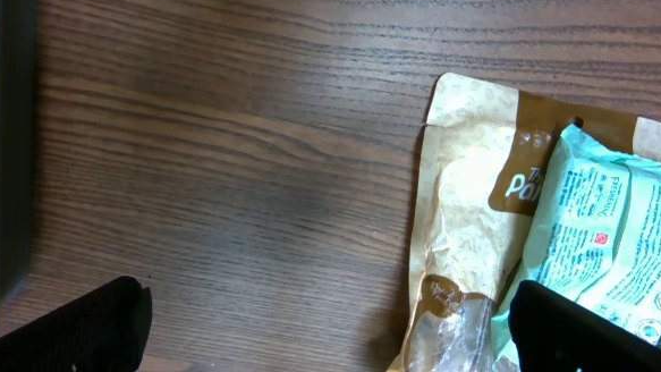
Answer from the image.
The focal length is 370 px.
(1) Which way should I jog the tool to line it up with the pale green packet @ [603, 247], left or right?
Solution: Right.
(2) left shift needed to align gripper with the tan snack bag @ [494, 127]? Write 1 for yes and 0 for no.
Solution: 0
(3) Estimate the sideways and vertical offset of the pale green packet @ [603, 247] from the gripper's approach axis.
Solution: 0.136 m to the right, 0.039 m down.
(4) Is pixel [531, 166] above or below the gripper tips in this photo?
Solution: Above.
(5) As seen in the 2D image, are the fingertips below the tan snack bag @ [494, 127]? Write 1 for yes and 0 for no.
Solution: 1.
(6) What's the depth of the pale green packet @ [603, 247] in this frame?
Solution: 0.174 m.
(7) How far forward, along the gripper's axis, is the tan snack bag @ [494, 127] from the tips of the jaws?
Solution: 0.107 m.
